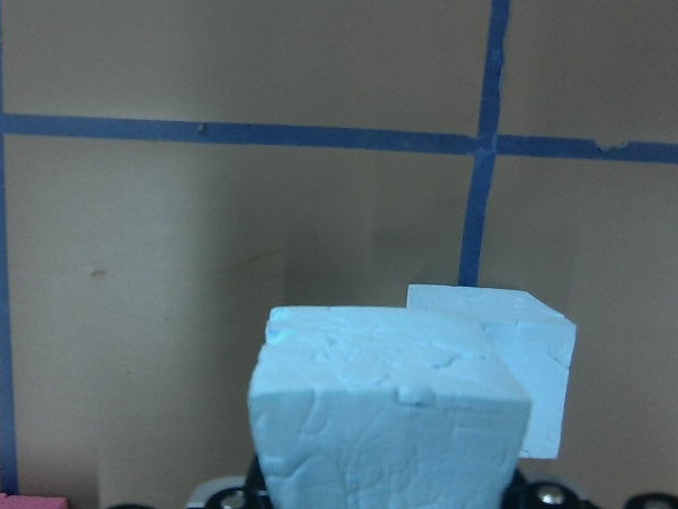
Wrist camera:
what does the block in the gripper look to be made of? foam, by the look of it
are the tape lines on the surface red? no, they're blue
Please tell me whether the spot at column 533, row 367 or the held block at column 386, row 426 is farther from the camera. the spot at column 533, row 367
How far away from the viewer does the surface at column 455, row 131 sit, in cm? approximately 26.3 cm
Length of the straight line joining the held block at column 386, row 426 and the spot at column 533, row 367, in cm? approximately 12.6 cm
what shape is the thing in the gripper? It's a roughly rectangular block with slightly worn edges.
